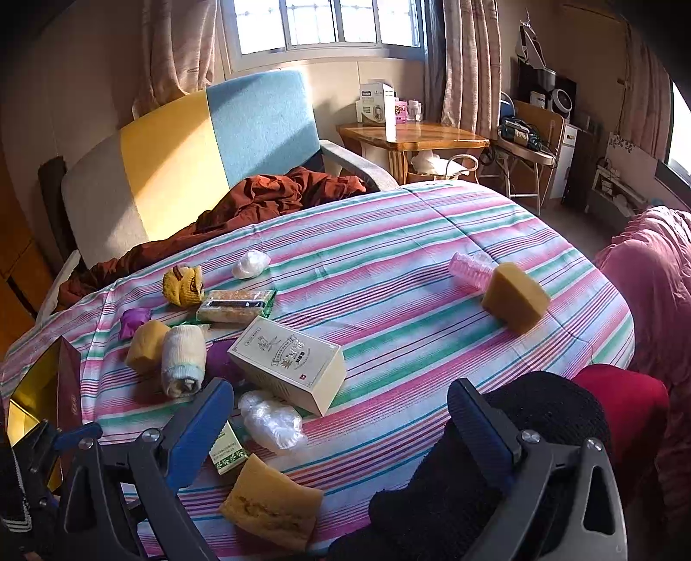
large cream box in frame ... true
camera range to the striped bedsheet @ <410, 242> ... 0.403 meters
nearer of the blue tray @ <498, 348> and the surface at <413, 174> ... not in this picture
